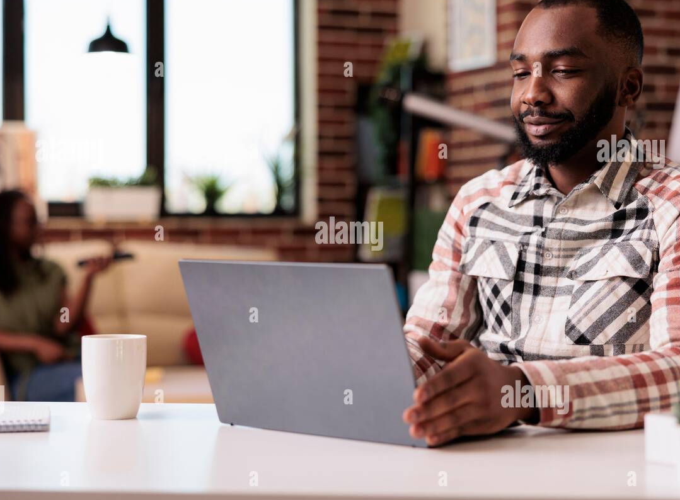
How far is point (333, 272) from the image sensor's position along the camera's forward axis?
105cm

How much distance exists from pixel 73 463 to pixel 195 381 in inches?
113

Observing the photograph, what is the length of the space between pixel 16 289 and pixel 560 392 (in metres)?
3.21

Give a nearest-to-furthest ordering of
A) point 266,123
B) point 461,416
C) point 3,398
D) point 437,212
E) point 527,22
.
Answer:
point 461,416 → point 527,22 → point 3,398 → point 437,212 → point 266,123

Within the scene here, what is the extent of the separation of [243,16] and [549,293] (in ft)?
14.6

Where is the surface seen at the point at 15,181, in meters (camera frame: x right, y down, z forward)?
(-1.65, -0.35, 5.05)

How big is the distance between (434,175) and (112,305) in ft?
5.68

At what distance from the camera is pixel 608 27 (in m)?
1.52

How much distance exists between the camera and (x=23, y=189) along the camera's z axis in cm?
489

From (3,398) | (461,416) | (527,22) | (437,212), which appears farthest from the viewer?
(437,212)

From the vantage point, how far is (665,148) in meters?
4.52

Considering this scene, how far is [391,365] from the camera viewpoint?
105 cm

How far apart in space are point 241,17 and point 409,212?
1907 millimetres

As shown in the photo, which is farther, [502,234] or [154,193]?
[154,193]

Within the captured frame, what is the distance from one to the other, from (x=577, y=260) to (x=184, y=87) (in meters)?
4.31

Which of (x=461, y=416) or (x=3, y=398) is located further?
(x=3, y=398)

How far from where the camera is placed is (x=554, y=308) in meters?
1.50

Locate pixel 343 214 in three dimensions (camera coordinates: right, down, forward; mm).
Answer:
(18, -204, 5663)

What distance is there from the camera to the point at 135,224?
518 centimetres

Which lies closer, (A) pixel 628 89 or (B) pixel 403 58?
(A) pixel 628 89

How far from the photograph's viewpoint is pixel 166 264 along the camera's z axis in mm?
4593

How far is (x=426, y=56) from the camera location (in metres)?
5.32

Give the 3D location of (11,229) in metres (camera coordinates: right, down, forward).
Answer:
(-1.32, -0.08, 3.98)
